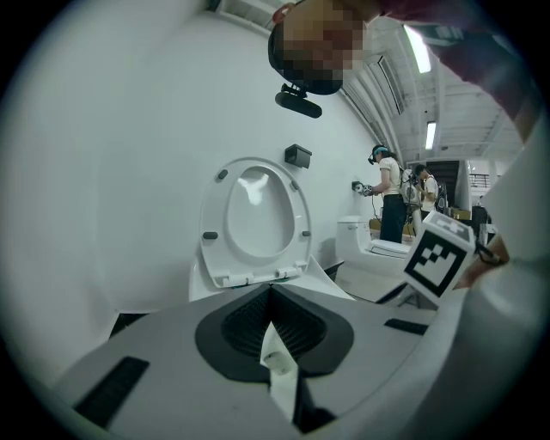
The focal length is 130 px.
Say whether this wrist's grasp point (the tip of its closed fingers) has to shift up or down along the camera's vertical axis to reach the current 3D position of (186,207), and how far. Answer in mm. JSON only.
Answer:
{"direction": "up", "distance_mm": 110}

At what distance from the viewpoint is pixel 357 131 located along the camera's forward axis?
150.5 centimetres

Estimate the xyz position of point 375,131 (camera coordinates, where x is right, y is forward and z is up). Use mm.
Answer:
(2149, 1977, 1852)

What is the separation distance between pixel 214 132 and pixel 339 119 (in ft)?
4.763

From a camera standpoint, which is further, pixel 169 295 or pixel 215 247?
pixel 169 295

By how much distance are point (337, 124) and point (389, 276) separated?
5.111ft

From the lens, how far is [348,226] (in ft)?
2.917

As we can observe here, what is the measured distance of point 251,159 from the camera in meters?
0.389

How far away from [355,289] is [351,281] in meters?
0.071

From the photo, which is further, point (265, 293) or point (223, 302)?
point (265, 293)

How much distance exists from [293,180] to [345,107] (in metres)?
1.904

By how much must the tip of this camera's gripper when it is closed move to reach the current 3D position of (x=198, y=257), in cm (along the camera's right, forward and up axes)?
(-19.3, 18.2, -4.0)

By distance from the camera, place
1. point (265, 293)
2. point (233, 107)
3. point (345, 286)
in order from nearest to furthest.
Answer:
point (265, 293) < point (233, 107) < point (345, 286)

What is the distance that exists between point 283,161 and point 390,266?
981 mm

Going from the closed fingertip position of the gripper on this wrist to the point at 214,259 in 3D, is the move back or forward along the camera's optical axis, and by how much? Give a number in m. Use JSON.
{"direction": "forward", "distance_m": 0.187}

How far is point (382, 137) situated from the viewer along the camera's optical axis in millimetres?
2073

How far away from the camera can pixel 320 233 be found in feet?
3.431

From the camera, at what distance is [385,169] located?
38.69 inches

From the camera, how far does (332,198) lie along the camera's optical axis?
1139 millimetres

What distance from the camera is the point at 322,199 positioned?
1.051 metres

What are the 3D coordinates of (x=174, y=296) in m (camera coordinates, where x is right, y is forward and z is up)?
(-0.470, 0.472, -0.365)

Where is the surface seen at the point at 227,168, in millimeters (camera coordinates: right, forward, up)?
(-134, 352, 153)

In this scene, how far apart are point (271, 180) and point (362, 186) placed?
4.780 feet

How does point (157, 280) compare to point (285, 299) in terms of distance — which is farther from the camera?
point (157, 280)

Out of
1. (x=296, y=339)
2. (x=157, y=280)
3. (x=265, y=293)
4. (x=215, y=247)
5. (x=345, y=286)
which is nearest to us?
(x=296, y=339)

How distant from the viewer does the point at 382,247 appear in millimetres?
701

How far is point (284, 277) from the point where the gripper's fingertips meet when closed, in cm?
28.8
